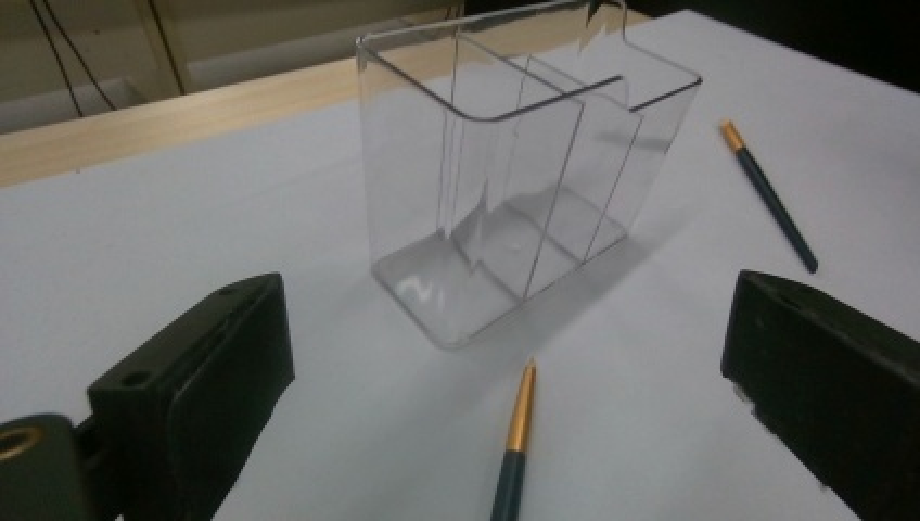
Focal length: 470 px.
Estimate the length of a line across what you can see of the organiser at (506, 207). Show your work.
Real size ≈ 12.7 cm
Edges: (365, 184), (661, 160)
Apparent size = √((661 − 365)² + (184 − 160)²) = 297 px
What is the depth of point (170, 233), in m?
0.22
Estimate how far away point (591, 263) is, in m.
0.23
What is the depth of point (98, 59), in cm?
111.6
